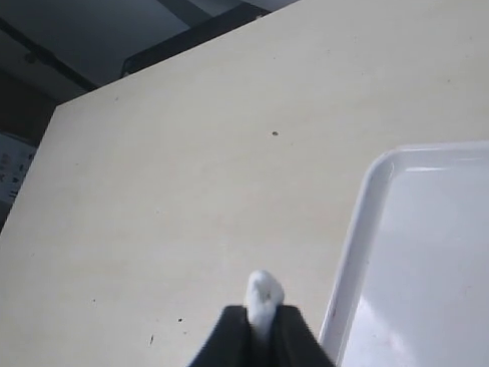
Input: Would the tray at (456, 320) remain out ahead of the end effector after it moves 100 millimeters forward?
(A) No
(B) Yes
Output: B
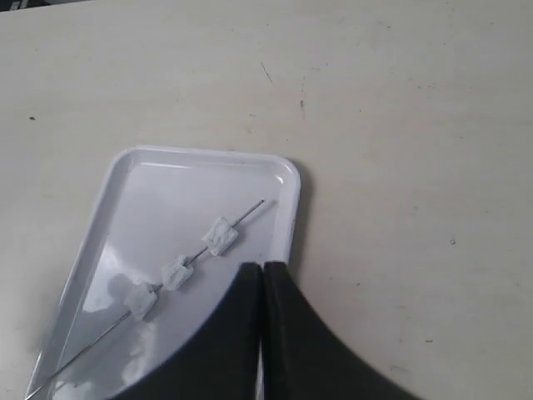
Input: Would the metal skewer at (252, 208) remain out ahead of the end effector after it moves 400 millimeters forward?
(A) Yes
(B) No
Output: B
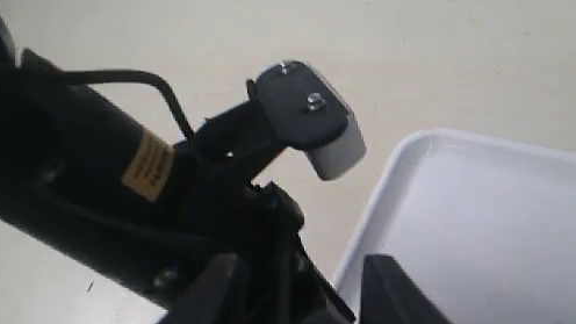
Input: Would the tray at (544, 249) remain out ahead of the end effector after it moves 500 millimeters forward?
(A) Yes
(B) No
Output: B
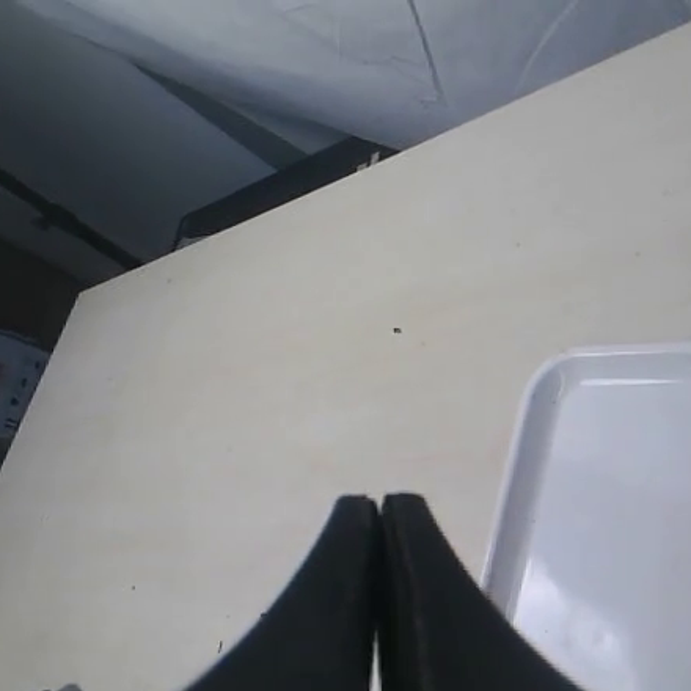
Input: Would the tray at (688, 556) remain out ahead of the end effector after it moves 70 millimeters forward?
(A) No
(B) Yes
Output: B
